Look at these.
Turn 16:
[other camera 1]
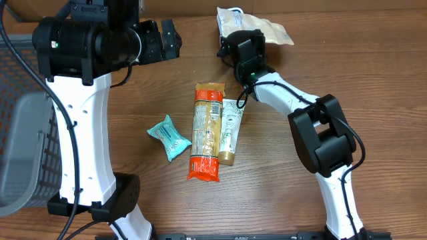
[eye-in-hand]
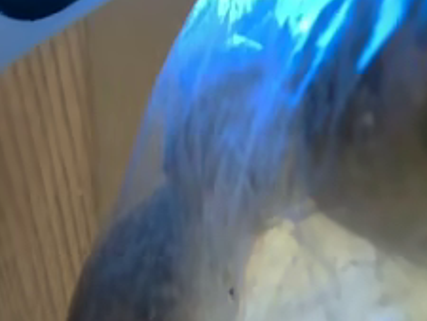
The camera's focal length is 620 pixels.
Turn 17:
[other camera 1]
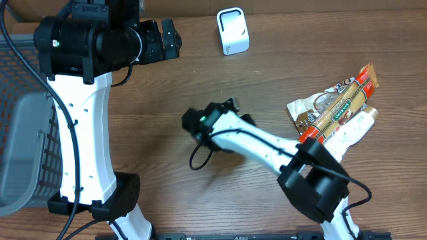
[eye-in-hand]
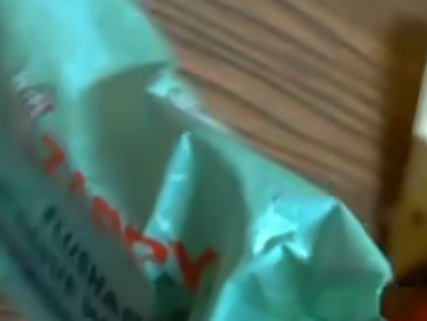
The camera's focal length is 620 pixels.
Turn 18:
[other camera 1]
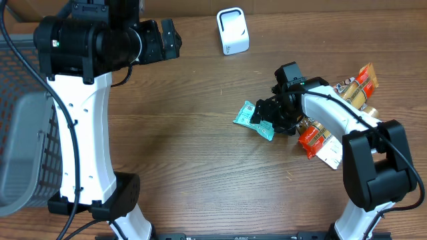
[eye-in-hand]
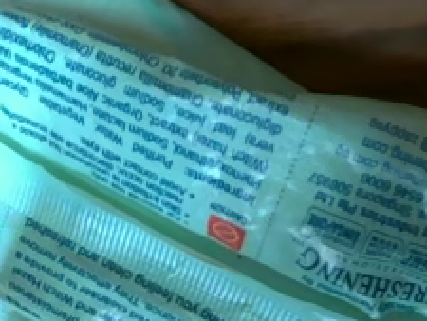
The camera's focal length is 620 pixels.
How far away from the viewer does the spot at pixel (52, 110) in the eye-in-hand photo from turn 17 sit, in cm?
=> 10.8
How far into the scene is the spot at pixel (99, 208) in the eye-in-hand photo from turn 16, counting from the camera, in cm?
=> 31.8
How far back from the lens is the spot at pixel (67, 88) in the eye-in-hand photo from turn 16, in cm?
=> 25.8
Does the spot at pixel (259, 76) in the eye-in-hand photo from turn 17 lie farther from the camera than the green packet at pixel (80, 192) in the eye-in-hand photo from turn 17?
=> yes
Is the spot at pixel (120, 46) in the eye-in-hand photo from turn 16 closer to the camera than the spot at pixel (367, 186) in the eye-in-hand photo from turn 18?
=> no
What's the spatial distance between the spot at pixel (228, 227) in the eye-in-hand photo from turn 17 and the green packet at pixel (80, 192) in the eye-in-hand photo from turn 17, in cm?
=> 2.8
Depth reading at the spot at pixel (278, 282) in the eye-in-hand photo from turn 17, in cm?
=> 8.4
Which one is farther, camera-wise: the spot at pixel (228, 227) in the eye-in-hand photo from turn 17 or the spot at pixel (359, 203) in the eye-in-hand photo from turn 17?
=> spot at pixel (359, 203) in the eye-in-hand photo from turn 17
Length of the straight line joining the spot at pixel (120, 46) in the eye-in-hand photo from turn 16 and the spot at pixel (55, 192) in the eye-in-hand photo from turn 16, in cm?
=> 7.6
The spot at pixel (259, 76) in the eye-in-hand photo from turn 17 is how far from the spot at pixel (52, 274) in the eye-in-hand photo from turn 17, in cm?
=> 11.0
